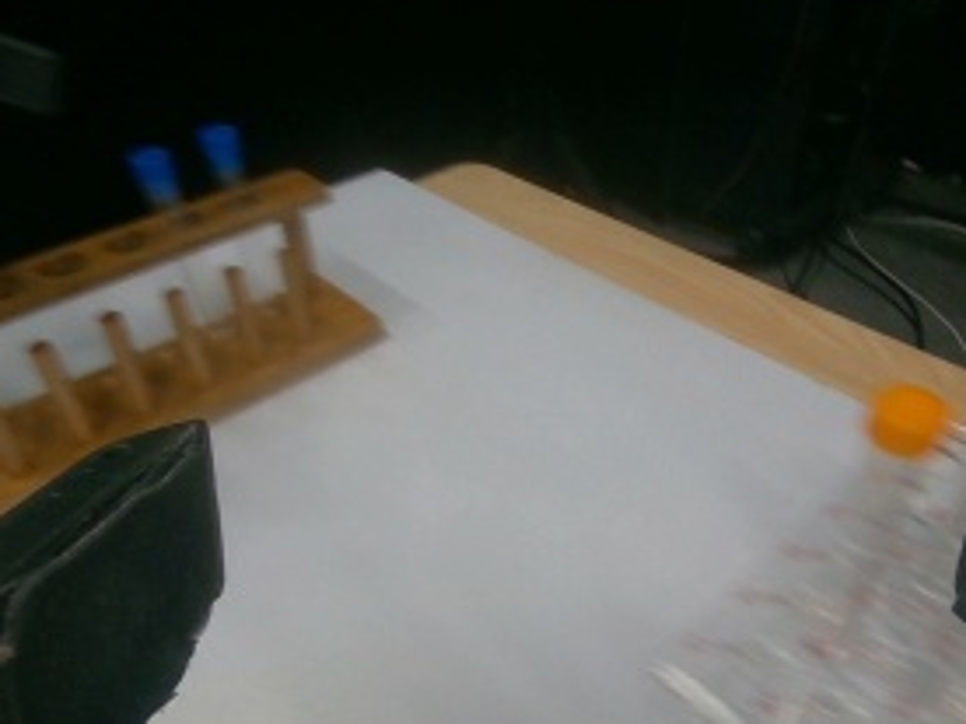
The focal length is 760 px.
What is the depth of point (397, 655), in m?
0.29
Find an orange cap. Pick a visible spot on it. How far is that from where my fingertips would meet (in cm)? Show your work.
Where the fingertips would meet: pixel (569, 452), depth ~ 11.2 cm
Orange cap: pixel (911, 410), depth ~ 20.7 cm
Forward = object depth - fingertip depth = 20.7 - 11.2 = 9.5 cm
Right of the fingertips ~ 10.1 cm
Down from the fingertips ~ -0.6 cm
Total distance = sqrt(forward**2 + right**2 + down**2) = sqrt(9.5**2 + 10.1**2 + (-0.6)**2) = 13.9 cm
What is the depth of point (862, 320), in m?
1.54
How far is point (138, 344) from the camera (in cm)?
44.9
